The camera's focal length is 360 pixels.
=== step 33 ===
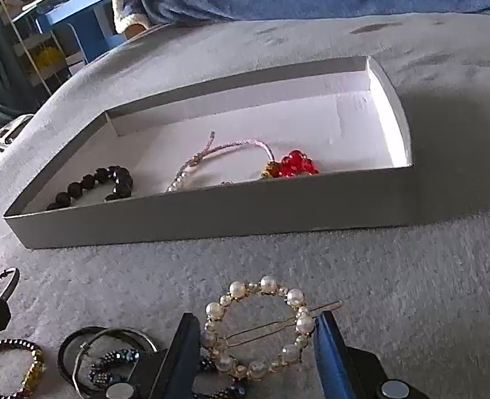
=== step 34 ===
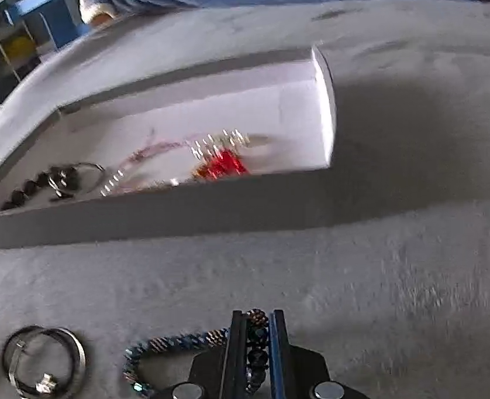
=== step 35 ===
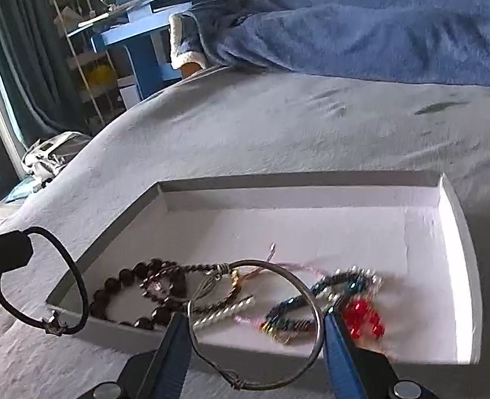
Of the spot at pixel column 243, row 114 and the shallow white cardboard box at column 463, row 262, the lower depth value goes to the shallow white cardboard box at column 463, row 262.
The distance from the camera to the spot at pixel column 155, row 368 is 85 mm.
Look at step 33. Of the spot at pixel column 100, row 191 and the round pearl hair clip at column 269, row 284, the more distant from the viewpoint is the spot at pixel column 100, row 191.
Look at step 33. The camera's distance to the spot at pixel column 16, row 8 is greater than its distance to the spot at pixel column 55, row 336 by 1439 mm.
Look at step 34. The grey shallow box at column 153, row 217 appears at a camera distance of 194 mm.
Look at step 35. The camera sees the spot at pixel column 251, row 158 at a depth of 480 mm.
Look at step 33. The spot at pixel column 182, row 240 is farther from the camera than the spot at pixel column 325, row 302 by 60 mm.
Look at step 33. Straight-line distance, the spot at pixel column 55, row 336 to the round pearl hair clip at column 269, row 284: 137 mm.
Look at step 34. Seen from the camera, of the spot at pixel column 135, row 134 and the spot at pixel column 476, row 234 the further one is the spot at pixel column 135, row 134.
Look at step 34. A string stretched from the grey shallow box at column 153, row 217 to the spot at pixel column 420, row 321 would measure 144 mm.
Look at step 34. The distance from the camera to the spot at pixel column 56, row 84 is 596 mm.
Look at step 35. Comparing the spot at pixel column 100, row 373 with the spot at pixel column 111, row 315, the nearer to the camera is the spot at pixel column 100, row 373.
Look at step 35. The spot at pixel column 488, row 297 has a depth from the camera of 198 mm.
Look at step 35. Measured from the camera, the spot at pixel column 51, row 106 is 1802 mm away.
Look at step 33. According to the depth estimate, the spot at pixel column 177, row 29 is 942 mm from the camera.
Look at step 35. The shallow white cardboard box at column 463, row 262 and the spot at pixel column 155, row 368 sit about 197 mm from each other.
